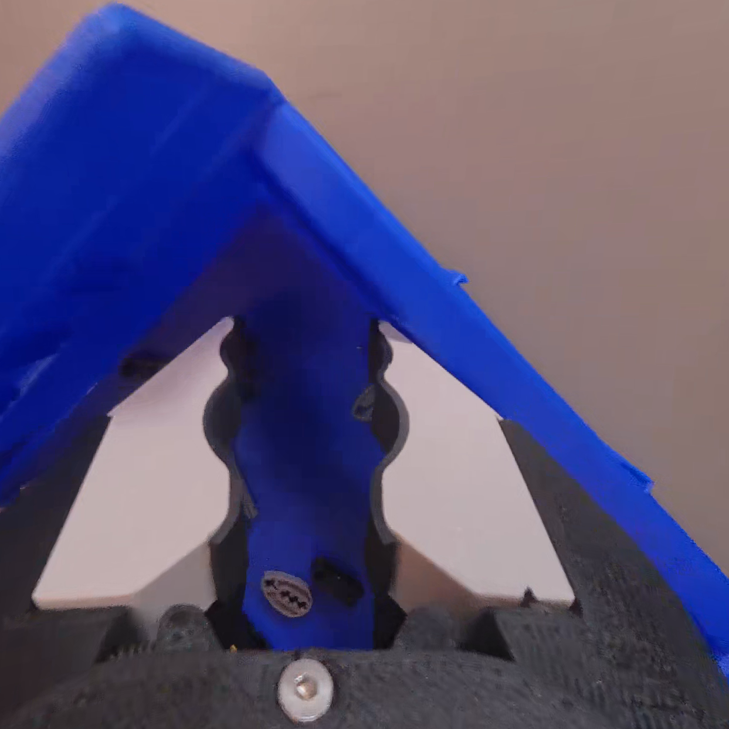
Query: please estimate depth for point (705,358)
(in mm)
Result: 180
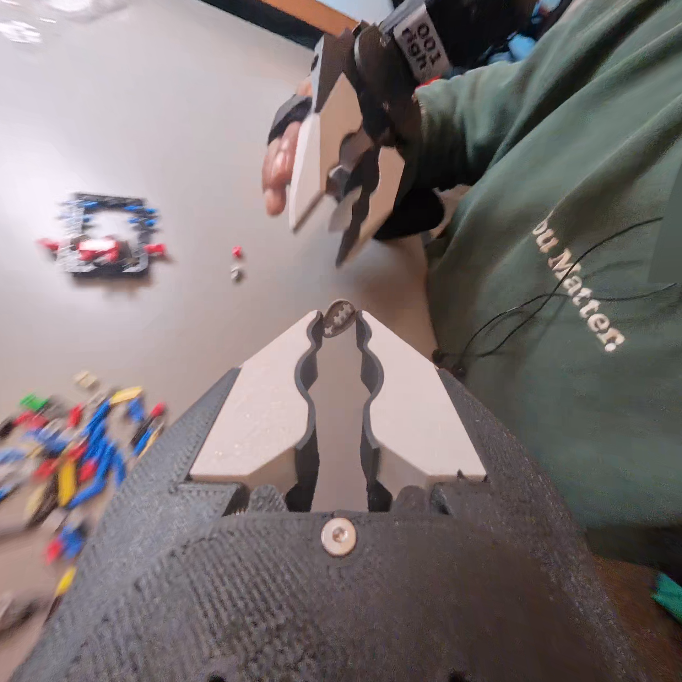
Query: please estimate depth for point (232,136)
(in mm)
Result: 371
